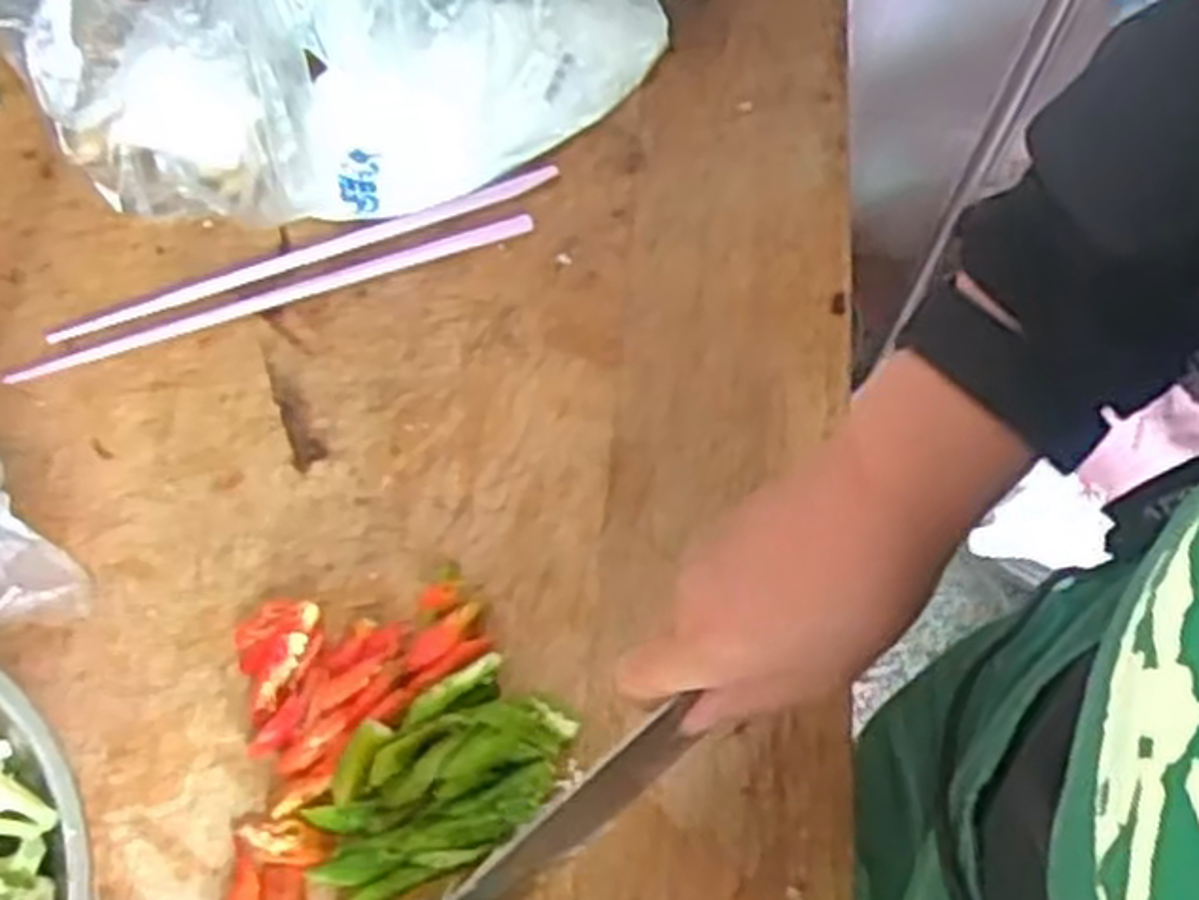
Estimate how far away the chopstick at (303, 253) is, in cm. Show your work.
Edges: (45, 338), (558, 174)
Physical size ~ 24.6 cm
Size in pixels = sqrt((558 - 45)**2 + (338 - 174)**2) = 539 px
Focal length ~ 1320 px
Depth = focal length * physical size / size in pixels = 1320 * 24.6 / 539 = 60.2 cm
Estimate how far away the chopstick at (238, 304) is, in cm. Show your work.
Edges: (0, 378), (533, 221)
Physical size ~ 24.9 cm
Size in pixels = sqrt((533 - 0)**2 + (378 - 221)**2) = 556 px
Depth = focal length * physical size / size in pixels = 1320 * 24.9 / 556 = 59.1 cm
